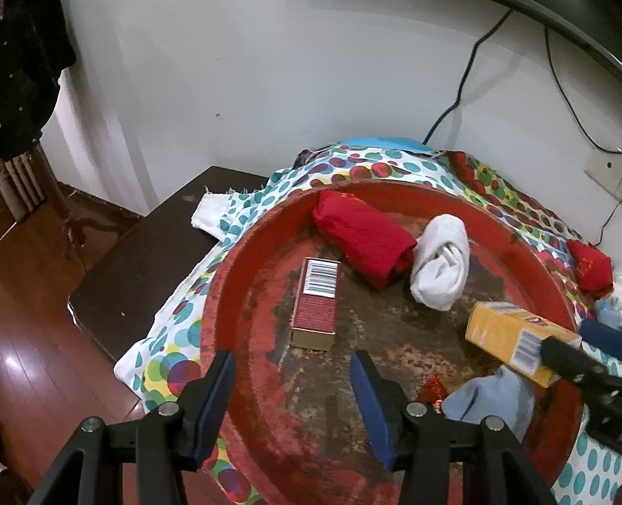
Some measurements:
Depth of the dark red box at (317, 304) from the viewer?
182 millimetres or so.
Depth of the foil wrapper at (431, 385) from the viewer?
156 millimetres or so.
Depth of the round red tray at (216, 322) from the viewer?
158 millimetres or so.
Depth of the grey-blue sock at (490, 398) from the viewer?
123 millimetres or so.
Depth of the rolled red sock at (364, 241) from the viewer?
212 millimetres or so.
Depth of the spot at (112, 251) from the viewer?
448 millimetres or so.
